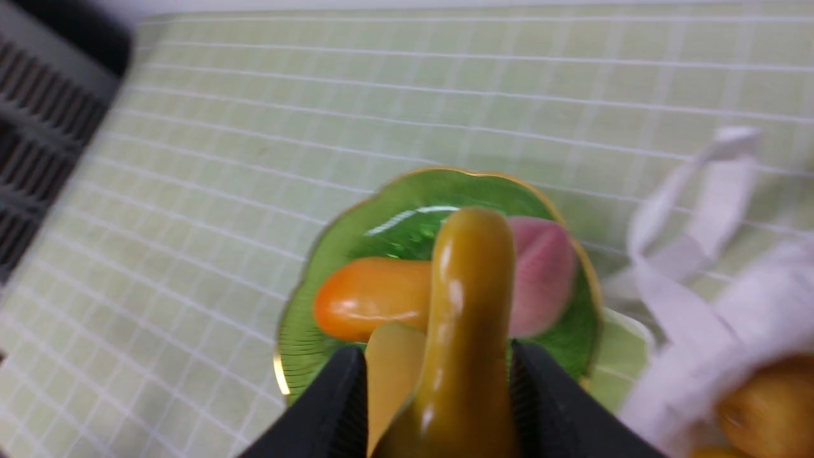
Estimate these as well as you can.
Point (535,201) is 36 mm above the work surface.
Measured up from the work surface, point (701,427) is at 51 mm.
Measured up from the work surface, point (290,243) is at 0 mm.
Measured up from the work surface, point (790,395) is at 83 mm.
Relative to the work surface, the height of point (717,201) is 21 mm.
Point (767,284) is 108 mm above the work surface.
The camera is 382 mm above the work surface.
